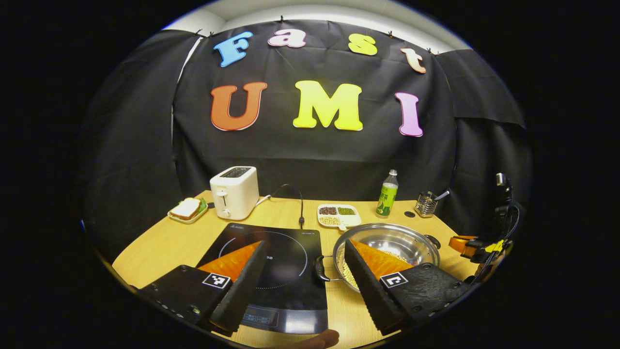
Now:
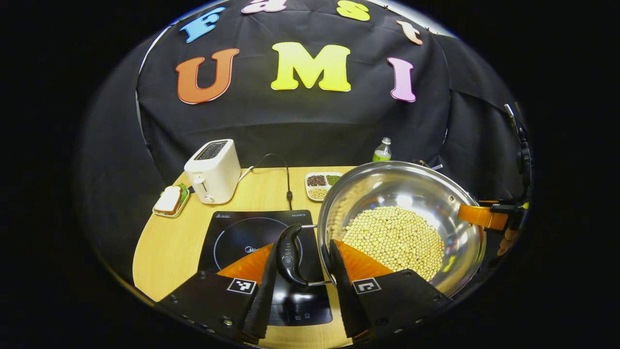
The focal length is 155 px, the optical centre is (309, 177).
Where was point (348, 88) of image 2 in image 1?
[360, 127]
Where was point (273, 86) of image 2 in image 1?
[295, 123]
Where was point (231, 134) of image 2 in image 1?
[254, 163]
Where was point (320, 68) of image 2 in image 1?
[335, 107]
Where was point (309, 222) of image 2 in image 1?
[317, 241]
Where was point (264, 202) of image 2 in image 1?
[277, 223]
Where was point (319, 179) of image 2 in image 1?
[331, 209]
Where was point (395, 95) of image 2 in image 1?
[403, 131]
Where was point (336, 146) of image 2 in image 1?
[349, 182]
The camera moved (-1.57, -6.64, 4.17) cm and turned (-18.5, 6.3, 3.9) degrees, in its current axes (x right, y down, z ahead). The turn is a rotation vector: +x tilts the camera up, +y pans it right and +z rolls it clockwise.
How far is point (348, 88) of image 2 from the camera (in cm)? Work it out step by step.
In image 1: (360, 127)
Lens distortion: too large to triangulate
Depth: about 56.3 cm
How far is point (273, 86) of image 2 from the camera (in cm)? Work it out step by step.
In image 1: (295, 123)
Lens distortion: too large to triangulate
Depth: about 52.4 cm
